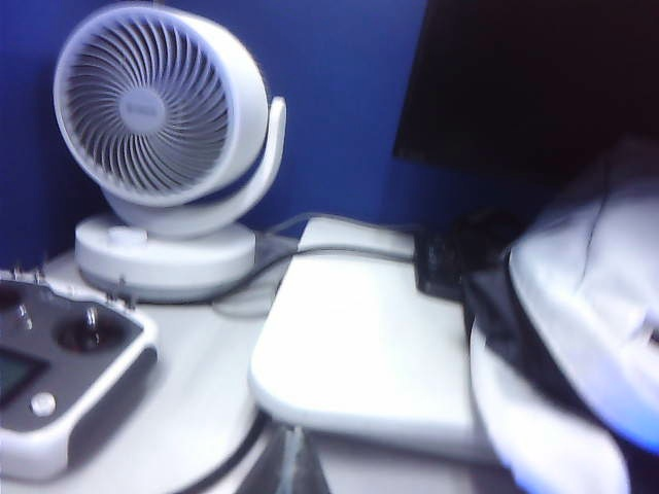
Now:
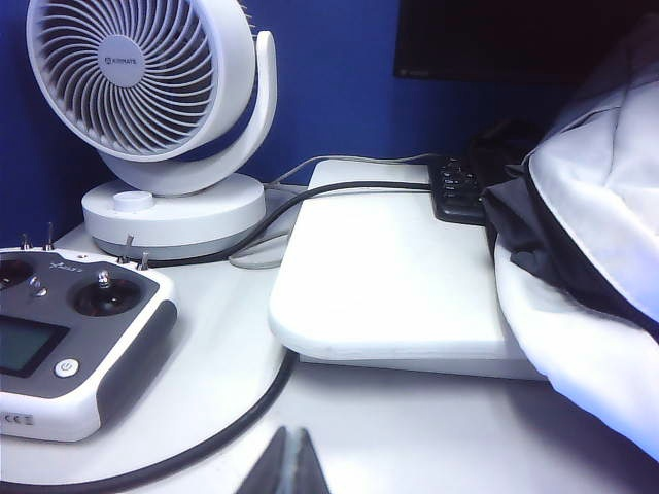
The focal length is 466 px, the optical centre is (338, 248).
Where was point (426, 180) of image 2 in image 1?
[412, 250]
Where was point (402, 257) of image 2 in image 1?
[382, 328]
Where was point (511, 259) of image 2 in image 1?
[485, 346]
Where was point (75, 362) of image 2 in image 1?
[51, 398]
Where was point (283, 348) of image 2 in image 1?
[256, 408]
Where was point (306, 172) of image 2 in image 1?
[298, 226]
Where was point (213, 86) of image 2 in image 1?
[225, 144]
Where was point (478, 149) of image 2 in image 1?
[463, 231]
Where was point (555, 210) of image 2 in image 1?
[530, 306]
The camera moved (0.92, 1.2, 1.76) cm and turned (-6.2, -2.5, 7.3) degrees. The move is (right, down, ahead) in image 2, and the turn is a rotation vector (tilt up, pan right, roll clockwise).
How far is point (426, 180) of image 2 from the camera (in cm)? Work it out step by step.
Same point in image 1: (412, 250)
Lens distortion: small
With the camera's turn undone = (412, 250) rotated by (6.2, 2.5, -7.3) degrees = (430, 188)
Disparity in y = 188 - 180 = 8 px, too small to triangulate
Estimated depth: about 62.3 cm
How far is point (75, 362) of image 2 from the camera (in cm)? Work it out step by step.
Same point in image 1: (51, 398)
Lens distortion: small
With the camera's turn undone = (51, 398) rotated by (6.2, 2.5, -7.3) degrees = (104, 373)
Disparity in x = 104 - 75 = 29 px
Pixels from centre = 104 - 338 = -234 px
Depth = (focal length * move right - pixels from centre * move ahead) / disparity = (466 * 0.92 - (-234) * 1.76) / 29 = (428.72 - (-411.84)) / 29 = 840.56 / 29 = 29.0 cm
